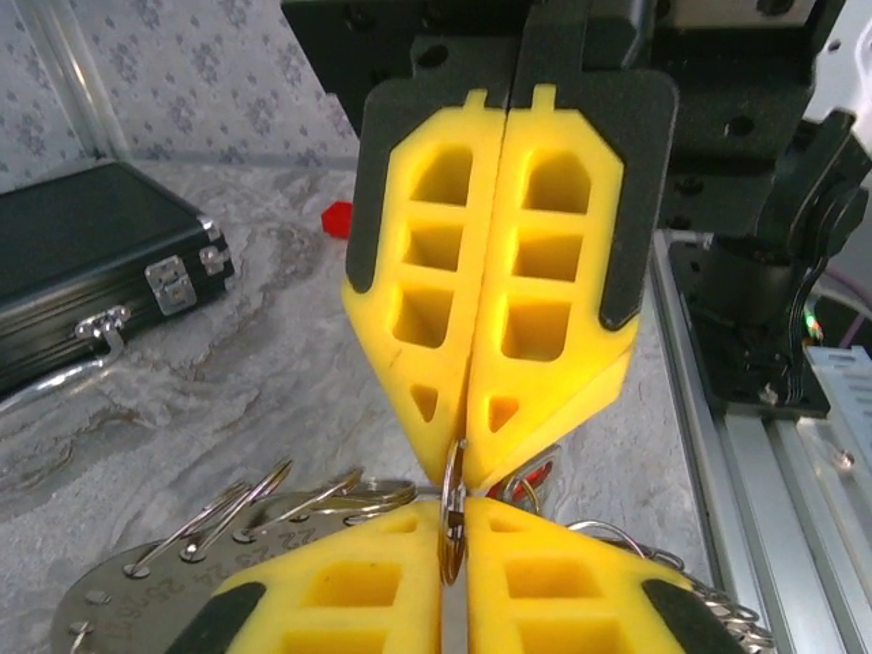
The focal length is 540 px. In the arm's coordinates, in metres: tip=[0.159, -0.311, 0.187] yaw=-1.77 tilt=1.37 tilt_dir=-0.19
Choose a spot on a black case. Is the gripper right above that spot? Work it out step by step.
Black case: at (98, 239)
Going straight down, the gripper lands at: (450, 529)
Offset right in the image ~ -0.259 m
Offset up in the image ~ 0.294 m
Image right, in the arm's axes = (cos(yaw), sin(yaw)) = (cos(-1.77), sin(-1.77)) = (-0.198, -0.980)
Image up, in the arm's axes = (-sin(yaw), cos(yaw)) = (0.980, -0.198)
Move = offset right * image right + offset up * image up = -0.259 * (-0.198, -0.980) + 0.294 * (0.980, -0.198) = (0.339, 0.196) m
Goal = tip + move = (0.159, -0.311) + (0.339, 0.196) = (0.498, -0.115) m
Length of the move = sqrt(0.339**2 + 0.196**2) = 0.392 m
Lined up (within 0.02 m)? 0.392 >= 0.02, so no
